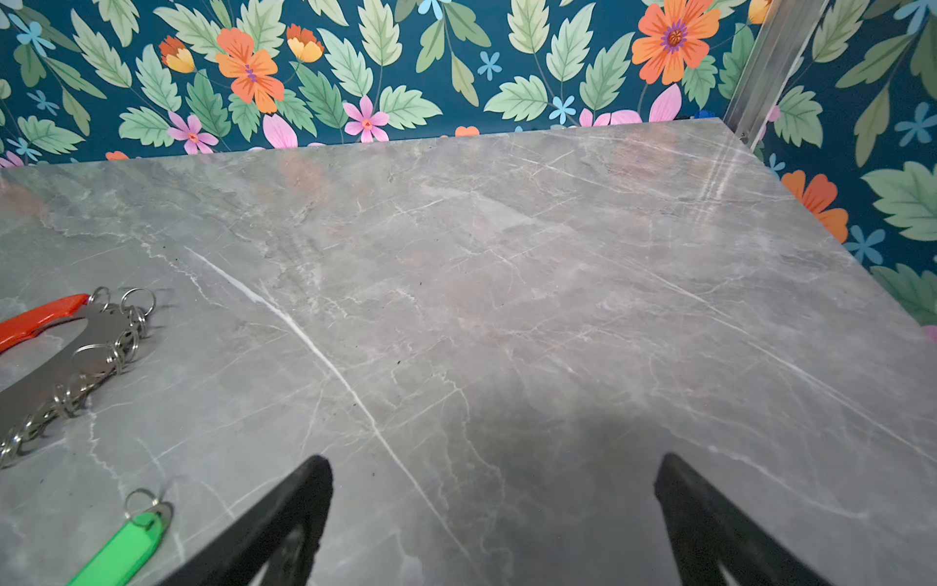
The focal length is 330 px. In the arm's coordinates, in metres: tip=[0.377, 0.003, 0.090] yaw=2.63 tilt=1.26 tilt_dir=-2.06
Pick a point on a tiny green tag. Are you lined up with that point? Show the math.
Tiny green tag: at (132, 546)
Where the gripper would land if lowered vertically: (502, 530)
Gap right in the image ≈ -0.171 m
Gap up in the image ≈ -0.002 m
Image right, in the arm's axes = (cos(yaw), sin(yaw)) = (cos(2.63), sin(2.63)) = (-0.872, 0.490)
Image up, in the arm's axes = (-sin(yaw), cos(yaw)) = (-0.490, -0.872)
Move = gap right * image right + gap up * image up = -0.171 * (-0.872, 0.490) + (-0.002) * (-0.490, -0.872) = (0.150, -0.082) m
Target = tip + move = (0.377, 0.003) + (0.150, -0.082) = (0.527, -0.079) m
Distance to move = sqrt(0.150^2 + (-0.082)^2) = 0.171 m
Lined up (within 0.02 m)? 0.171 >= 0.02, so no
